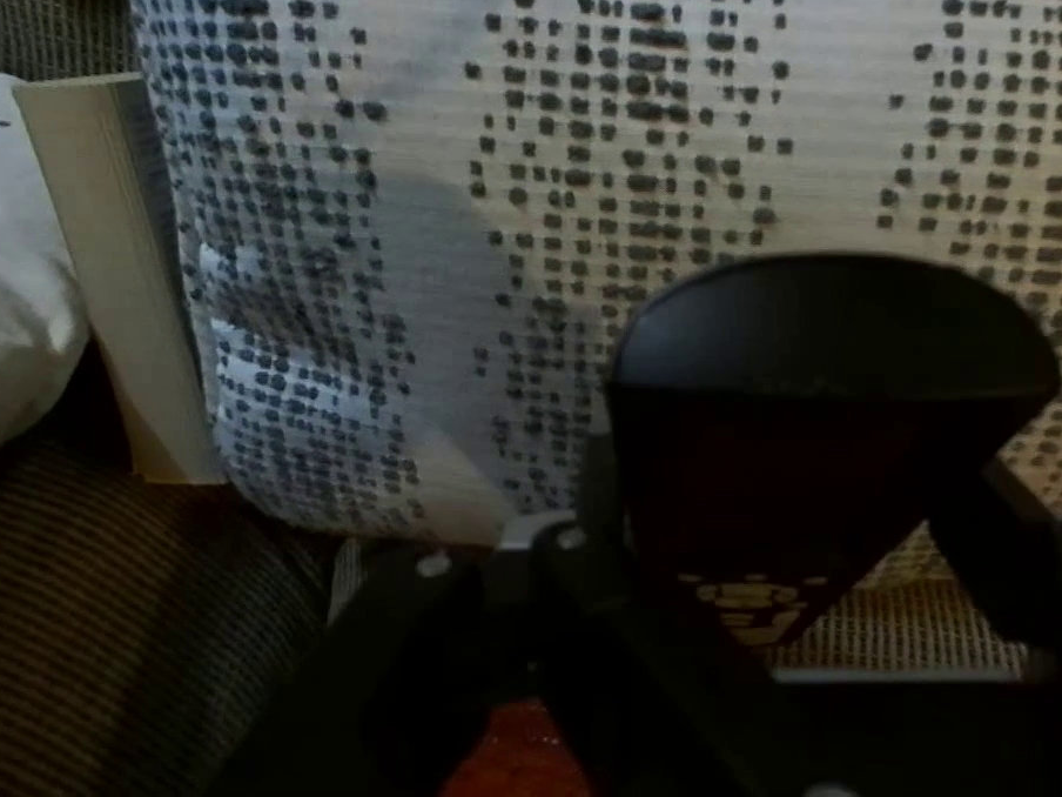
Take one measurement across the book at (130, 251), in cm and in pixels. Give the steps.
Real size ≈ 16.8 cm
Edges: (75, 79), (204, 483)
Apparent size = sqrt((204 - 75)^2 + (483 - 79)^2) = 424 px
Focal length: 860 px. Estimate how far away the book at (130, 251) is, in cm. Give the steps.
Distance from the camera = focal length * real size / apparent size = 860 * 16.8 / 424 = 34.1 cm
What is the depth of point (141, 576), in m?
0.368
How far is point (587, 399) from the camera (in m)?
0.278
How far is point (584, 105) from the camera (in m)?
0.242
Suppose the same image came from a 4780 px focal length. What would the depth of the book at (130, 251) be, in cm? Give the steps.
Distance from the camera = focal length * real size / apparent size = 4780 * 16.8 / 424 = 189.4 cm
